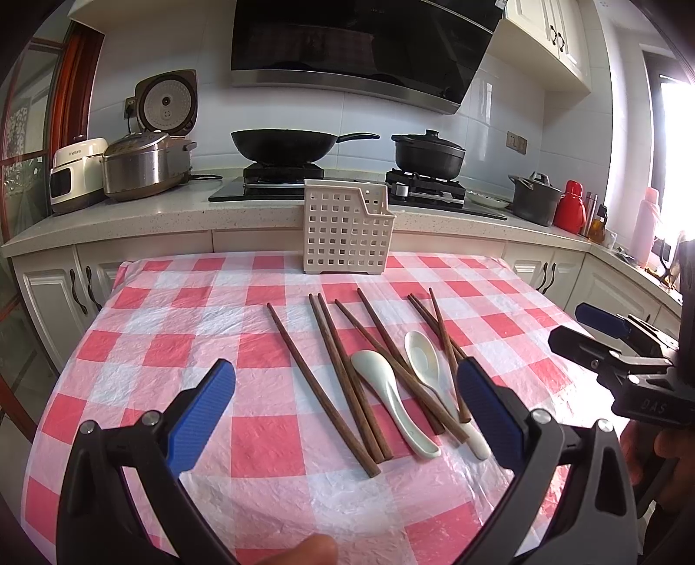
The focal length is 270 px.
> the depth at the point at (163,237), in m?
roughly 0.440 m
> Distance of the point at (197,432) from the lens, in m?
roughly 0.071 m
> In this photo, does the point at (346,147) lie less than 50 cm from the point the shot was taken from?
no
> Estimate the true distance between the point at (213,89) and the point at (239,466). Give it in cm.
roughly 114.6 cm
